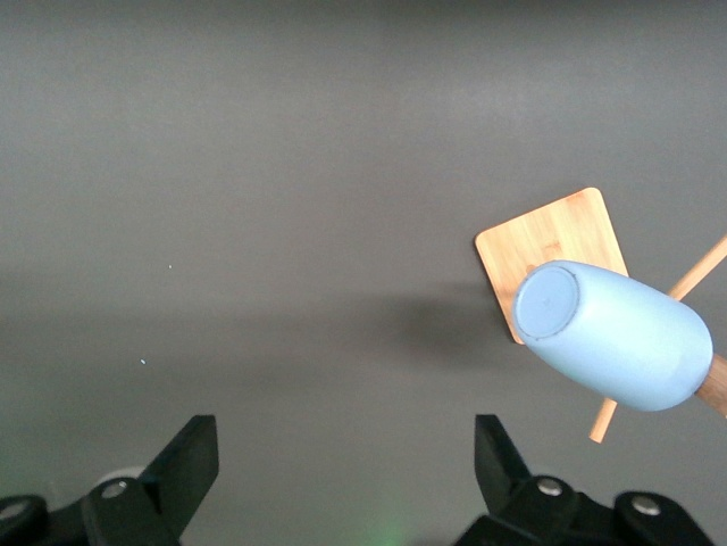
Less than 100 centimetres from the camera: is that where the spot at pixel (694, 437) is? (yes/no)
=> yes
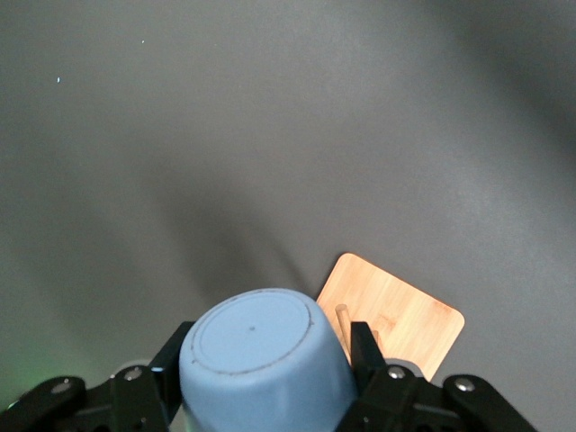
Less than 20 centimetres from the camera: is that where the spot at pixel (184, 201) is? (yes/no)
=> no
